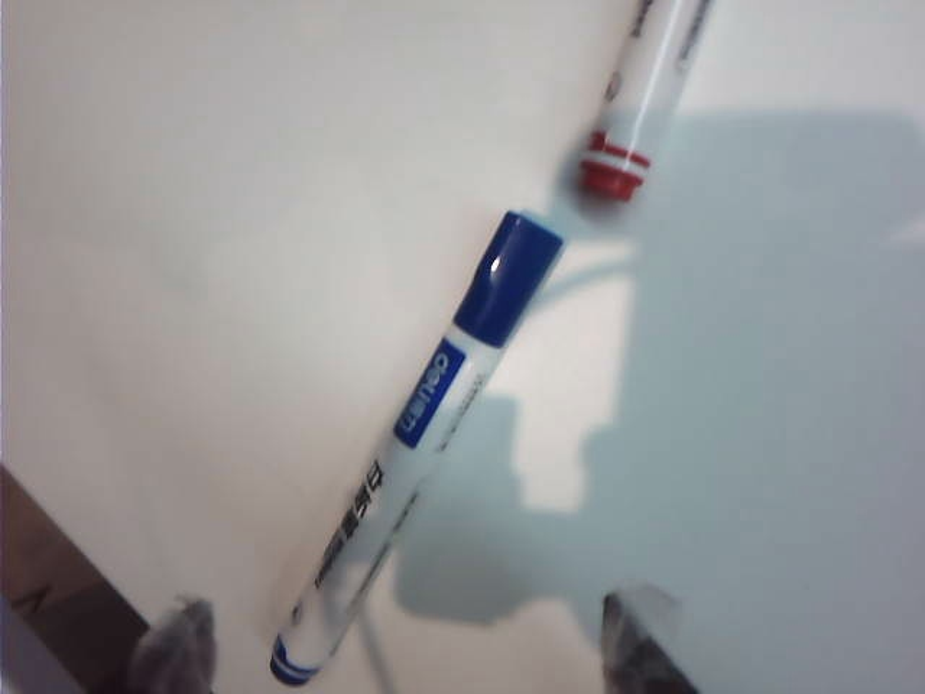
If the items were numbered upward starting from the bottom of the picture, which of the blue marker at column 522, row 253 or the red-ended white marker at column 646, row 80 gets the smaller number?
The blue marker.
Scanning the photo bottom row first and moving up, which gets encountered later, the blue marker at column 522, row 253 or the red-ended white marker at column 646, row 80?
The red-ended white marker.
